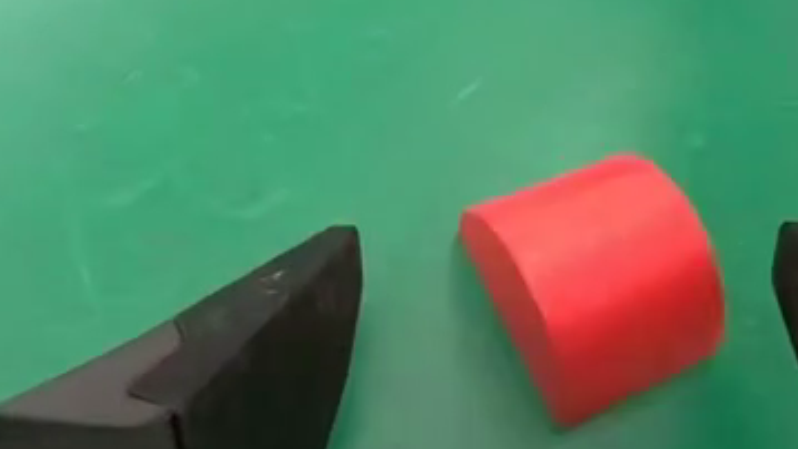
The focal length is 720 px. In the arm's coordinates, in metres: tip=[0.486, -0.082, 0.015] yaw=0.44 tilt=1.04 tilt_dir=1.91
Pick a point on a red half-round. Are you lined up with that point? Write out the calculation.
Red half-round: at (596, 281)
Going straight down, the gripper lands at: (566, 266)
Offset right in the picture ~ 0.003 m
Offset up in the picture ~ -0.005 m
Picture right, in the arm's axes = (cos(yaw), sin(yaw)) = (cos(0.44), sin(0.44)) = (0.905, 0.426)
Picture up, in the arm's axes = (-sin(yaw), cos(yaw)) = (-0.426, 0.905)
Move = offset right * picture right + offset up * picture up = 0.003 * (0.905, 0.426) + (-0.005) * (-0.426, 0.905) = (0.005, -0.003) m
Goal = tip + move = (0.486, -0.082) + (0.005, -0.003) = (0.491, -0.085) m
Distance to move = sqrt(0.005**2 + (-0.003)**2) = 0.006 m
Lined up (within 0.02 m)? 0.006 < 0.02, so yes
